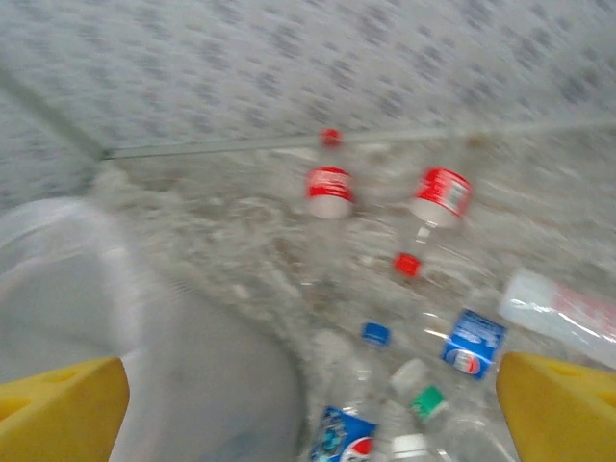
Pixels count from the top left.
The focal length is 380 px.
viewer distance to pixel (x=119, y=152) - 0.82 m
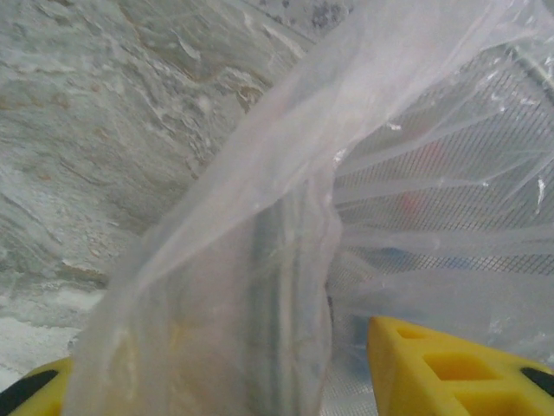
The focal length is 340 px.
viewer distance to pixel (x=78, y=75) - 0.32 m
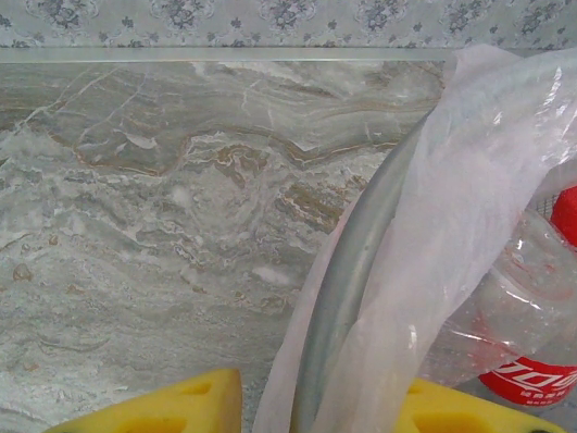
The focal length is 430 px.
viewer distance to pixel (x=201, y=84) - 0.46 m
